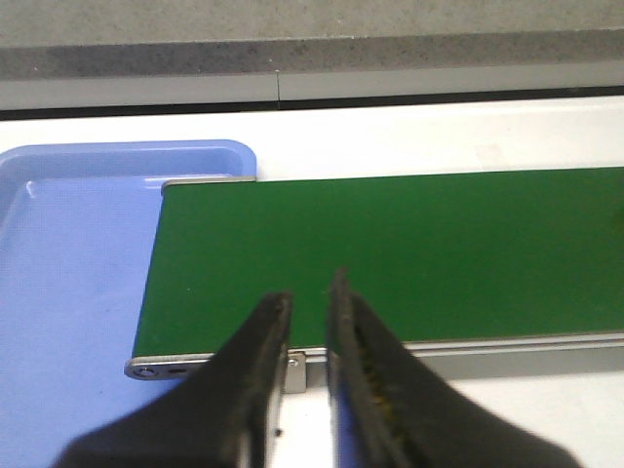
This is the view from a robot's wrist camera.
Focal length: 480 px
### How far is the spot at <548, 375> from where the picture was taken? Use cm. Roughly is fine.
37 centimetres

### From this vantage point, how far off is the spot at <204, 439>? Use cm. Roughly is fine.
6 centimetres

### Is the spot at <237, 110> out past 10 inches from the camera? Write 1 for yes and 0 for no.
1

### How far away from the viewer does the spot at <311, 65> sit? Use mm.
522 millimetres

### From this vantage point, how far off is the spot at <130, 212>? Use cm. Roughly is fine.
46 centimetres

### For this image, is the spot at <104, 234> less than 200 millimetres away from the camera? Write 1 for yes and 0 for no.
0

